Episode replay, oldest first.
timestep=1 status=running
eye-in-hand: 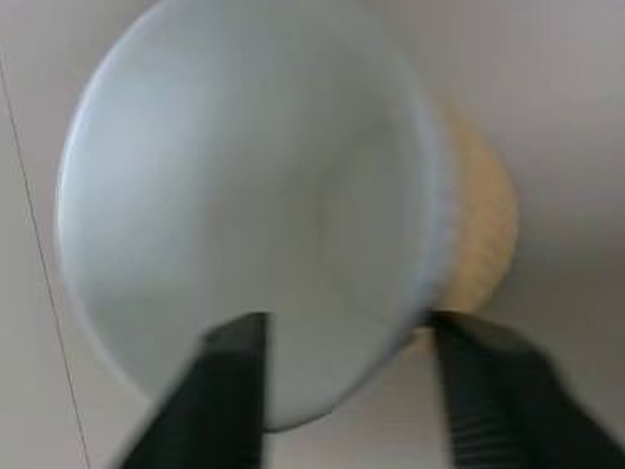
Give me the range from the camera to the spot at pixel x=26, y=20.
0.251 m, roughly.
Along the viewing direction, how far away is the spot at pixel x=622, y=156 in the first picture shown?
It's roughly 0.157 m from the lens.
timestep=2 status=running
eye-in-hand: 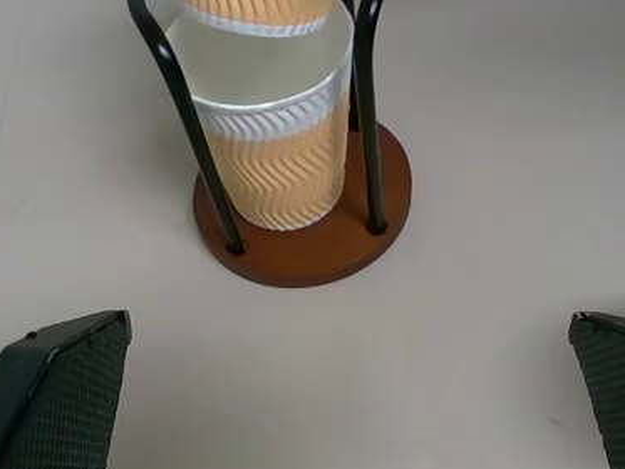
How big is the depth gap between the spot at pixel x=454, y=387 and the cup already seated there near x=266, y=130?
Roughly 0.035 m.
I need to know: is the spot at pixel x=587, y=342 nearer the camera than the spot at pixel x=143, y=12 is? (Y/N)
Y
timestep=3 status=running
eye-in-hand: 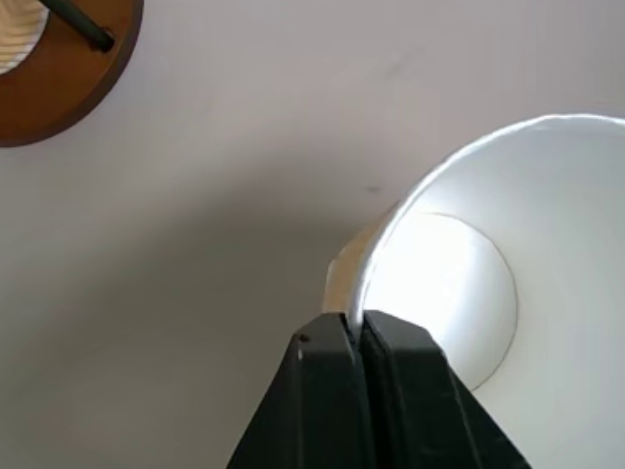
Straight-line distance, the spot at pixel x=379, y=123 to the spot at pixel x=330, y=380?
Around 0.173 m.
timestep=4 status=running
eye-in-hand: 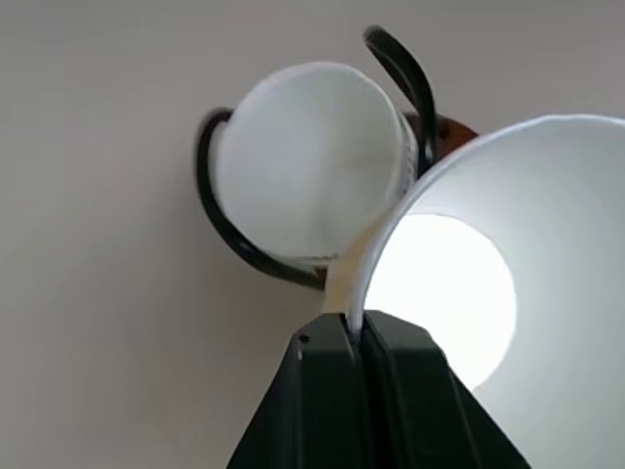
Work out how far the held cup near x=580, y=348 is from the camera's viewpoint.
Roughly 0.147 m.
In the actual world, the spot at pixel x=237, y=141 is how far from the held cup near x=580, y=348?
Straight line: 0.161 m.
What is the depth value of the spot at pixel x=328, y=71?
About 0.249 m from the camera.
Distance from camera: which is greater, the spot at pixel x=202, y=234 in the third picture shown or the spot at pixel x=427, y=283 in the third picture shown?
The spot at pixel x=202, y=234 in the third picture shown is the farther one.
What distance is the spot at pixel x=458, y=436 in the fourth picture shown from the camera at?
About 0.066 m from the camera.
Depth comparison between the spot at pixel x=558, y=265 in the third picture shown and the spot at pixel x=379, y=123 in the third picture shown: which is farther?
I think the spot at pixel x=379, y=123 in the third picture shown.
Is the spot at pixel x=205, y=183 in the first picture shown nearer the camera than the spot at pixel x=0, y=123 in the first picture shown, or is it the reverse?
The spot at pixel x=205, y=183 in the first picture shown, I think.
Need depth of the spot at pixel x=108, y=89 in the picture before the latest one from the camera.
It's roughly 0.246 m from the lens.
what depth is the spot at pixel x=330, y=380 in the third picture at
Looks like 0.071 m.
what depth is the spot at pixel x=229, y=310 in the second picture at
I'd say 0.296 m.
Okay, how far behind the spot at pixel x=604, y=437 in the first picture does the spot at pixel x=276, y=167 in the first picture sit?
The gap is 0.067 m.
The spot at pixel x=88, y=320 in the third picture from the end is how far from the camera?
0.092 m from the camera.
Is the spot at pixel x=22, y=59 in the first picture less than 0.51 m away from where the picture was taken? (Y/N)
Y
